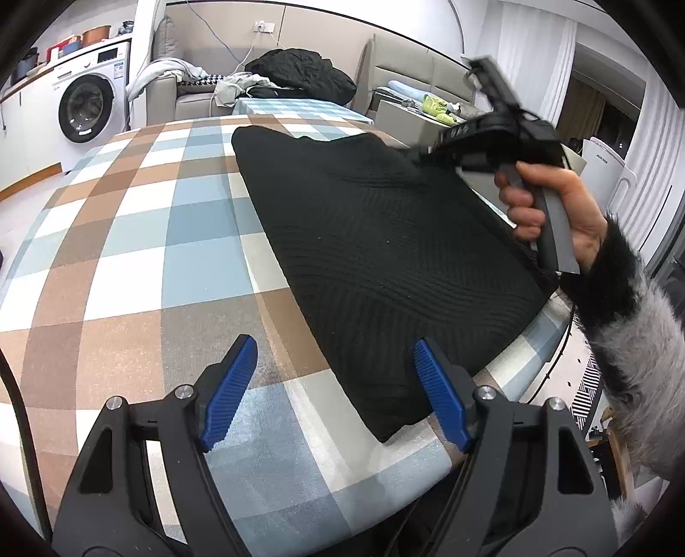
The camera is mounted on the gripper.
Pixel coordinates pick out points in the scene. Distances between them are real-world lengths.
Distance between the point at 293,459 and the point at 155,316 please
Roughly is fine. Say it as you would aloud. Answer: Thirteen centimetres.
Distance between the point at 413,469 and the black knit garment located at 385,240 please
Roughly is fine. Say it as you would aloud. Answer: Seventeen centimetres.
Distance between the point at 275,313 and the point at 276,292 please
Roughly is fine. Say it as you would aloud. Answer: Two centimetres.
